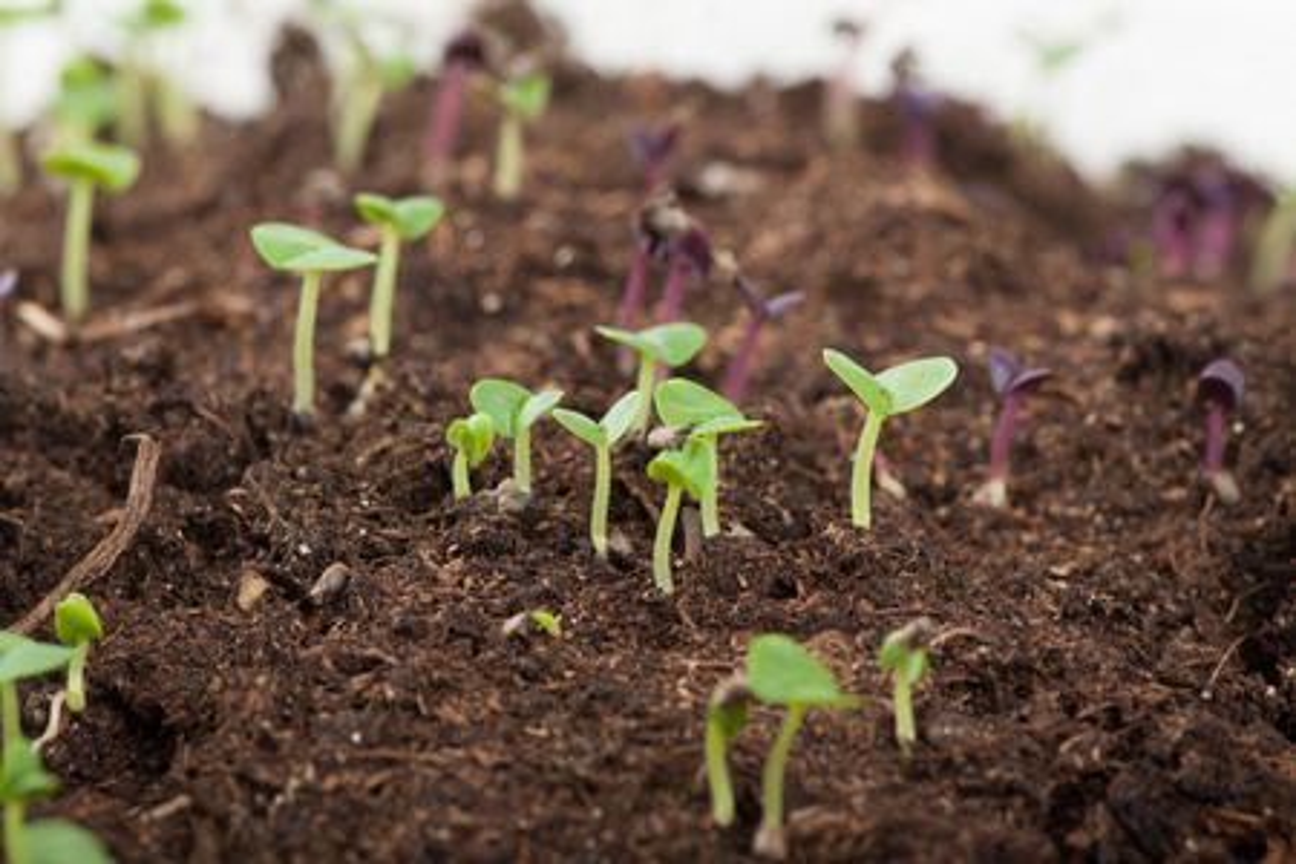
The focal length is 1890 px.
The young sprout at pixel [312, 266] lies at roughly 9 in from the camera.
Relative to the camera, the purple stem at pixel [1003, 436] sits at a depth of 10 in.
The green stem at pixel [76, 246] sits 11 in from the camera.
The scene depth at the purple seedling stem at pixel [1012, 401] is 10 in.
Measured from the camera, the green leaf at pixel [306, 249] is 9 in away.
Looking through the camera, the surface at [1257, 704] is about 9 in away.
The camera is separated from the surface at [799, 326] by 11 in.
From the look of it, the surface at [231, 606] is 9 in from the camera.
